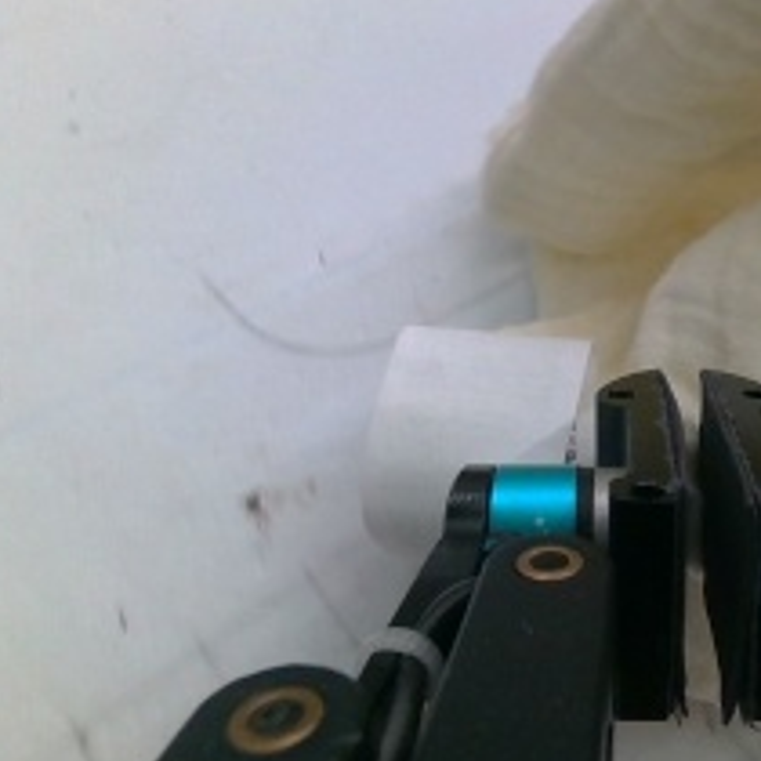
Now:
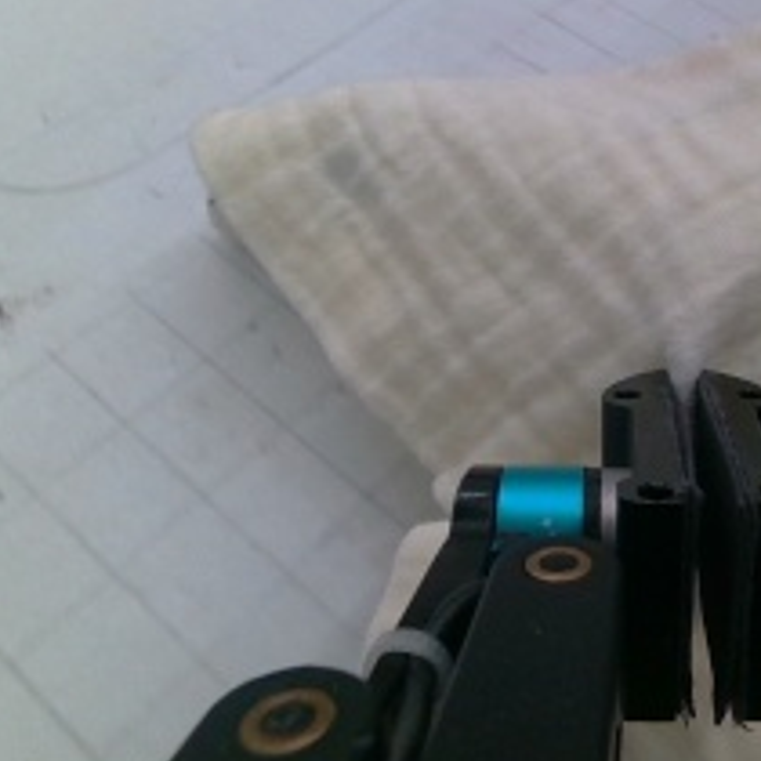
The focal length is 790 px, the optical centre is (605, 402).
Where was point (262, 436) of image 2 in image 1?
hidden
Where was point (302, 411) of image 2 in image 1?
hidden
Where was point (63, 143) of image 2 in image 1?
[339, 293]
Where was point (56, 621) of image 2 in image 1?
out of view
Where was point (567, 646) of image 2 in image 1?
on the gripper
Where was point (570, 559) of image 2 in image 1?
on the gripper
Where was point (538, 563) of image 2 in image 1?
on the gripper
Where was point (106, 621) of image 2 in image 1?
out of view
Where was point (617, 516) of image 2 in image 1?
on the gripper
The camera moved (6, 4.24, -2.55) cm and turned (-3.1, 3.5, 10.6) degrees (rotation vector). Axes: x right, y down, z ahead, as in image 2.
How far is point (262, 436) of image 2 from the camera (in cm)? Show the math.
In image 1: hidden, so can't triangulate
Depth by eye: about 15.6 cm
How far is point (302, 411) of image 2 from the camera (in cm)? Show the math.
In image 1: hidden, so can't triangulate
Depth by eye: about 16.0 cm
